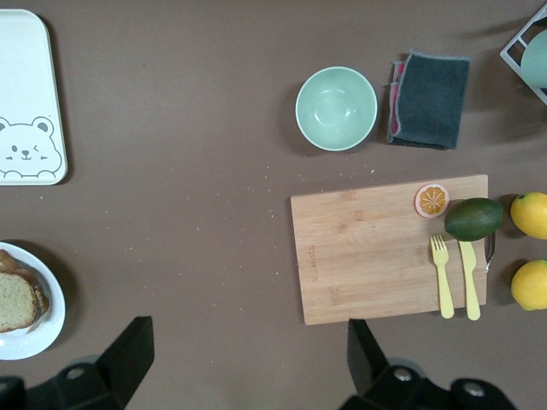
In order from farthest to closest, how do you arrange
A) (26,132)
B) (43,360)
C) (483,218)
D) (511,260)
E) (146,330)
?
(43,360) > (511,260) > (26,132) > (483,218) > (146,330)

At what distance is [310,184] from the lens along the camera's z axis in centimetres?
56.2

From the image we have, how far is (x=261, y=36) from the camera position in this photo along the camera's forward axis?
0.518 meters

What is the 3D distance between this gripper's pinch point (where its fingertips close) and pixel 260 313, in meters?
0.467

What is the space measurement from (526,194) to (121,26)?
70.6 centimetres

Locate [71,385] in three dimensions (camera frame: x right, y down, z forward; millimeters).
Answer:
(-62, 54, 99)

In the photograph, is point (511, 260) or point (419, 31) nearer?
point (419, 31)

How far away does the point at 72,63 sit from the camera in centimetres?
52.7

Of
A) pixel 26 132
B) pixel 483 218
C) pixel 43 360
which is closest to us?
pixel 483 218

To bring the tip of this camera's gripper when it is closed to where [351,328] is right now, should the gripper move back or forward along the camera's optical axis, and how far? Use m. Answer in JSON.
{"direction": "back", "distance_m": 0.023}

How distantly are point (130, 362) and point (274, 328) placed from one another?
520 millimetres

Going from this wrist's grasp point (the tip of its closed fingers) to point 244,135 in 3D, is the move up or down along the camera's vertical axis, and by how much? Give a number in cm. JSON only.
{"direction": "up", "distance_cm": 17.7}

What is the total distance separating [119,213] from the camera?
1.888 ft

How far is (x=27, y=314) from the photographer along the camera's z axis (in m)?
0.552

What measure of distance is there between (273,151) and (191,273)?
26.4cm

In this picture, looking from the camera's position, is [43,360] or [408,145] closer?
[408,145]

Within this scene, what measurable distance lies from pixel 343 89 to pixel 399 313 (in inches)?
15.86

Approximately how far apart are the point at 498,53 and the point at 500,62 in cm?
1.5

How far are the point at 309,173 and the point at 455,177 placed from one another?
0.245 m

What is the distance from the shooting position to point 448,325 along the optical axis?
1.999 ft

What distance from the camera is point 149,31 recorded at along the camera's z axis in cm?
51.8

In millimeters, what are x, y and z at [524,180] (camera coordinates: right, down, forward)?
(423, -44, 557)

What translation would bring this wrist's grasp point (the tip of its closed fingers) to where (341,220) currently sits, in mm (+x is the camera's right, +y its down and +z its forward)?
(122, -35, 397)

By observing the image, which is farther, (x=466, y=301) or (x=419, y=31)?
(x=466, y=301)

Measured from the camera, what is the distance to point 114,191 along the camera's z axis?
0.568 meters

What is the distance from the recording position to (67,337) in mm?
623

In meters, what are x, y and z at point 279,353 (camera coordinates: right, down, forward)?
(0.007, 0.279, 0.626)
